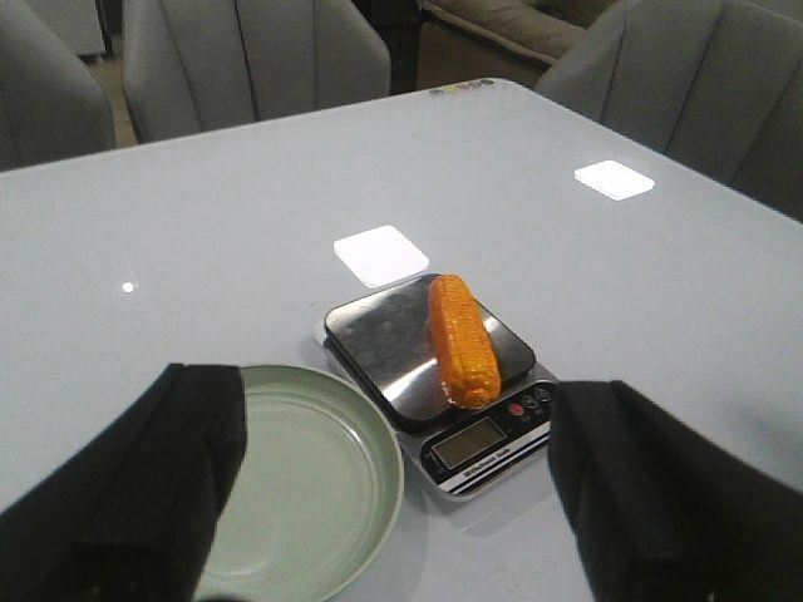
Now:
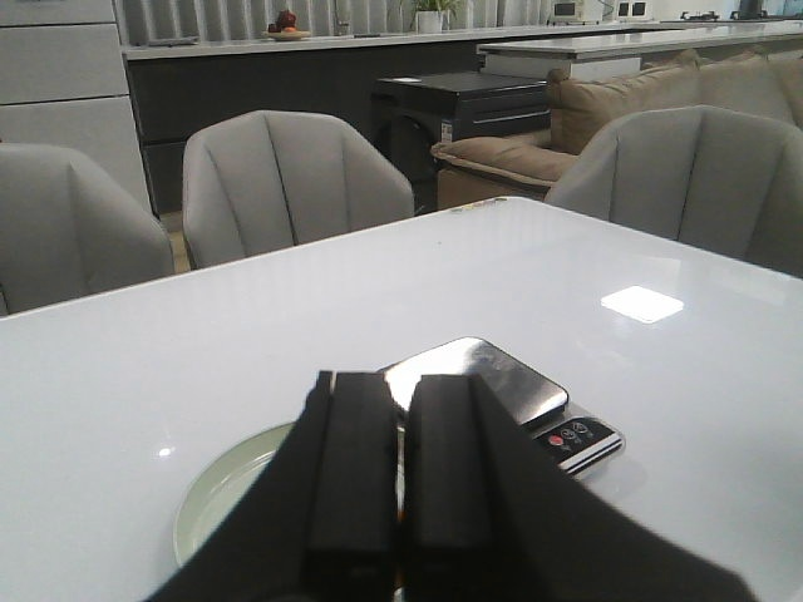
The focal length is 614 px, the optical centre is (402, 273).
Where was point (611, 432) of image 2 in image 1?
hidden
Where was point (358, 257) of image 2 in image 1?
[322, 145]
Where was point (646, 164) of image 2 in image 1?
[652, 56]
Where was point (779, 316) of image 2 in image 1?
[764, 263]
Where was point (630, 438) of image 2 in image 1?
hidden
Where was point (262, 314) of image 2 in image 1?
[209, 211]
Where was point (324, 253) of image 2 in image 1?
[284, 136]
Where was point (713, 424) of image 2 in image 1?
[679, 392]
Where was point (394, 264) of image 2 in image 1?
[362, 157]
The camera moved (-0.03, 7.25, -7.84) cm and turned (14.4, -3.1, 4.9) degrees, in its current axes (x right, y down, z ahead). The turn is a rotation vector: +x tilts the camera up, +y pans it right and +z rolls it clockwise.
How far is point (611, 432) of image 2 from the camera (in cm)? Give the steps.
Match in image 1: hidden, so can't triangulate
Depth by eye ≈ 51.6 cm
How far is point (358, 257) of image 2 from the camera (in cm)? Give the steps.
Match in image 1: (322, 145)
Lens distortion: small
With the camera's turn undone = (322, 145) rotated by (-14.4, 3.1, -4.9) degrees = (353, 307)
Parallax in y = 307 − 257 = 50 px
Pixels from centre = 307 − 273 = 34 px
Depth = (focal length × move down − pixels from centre × move ahead) ÷ parallax = (614 × 7.25 − 34 × (-7.84)) ÷ 50 = (4451.5 − (-266.56)) ÷ 50 = 4718.06 ÷ 50 = 94.4 cm
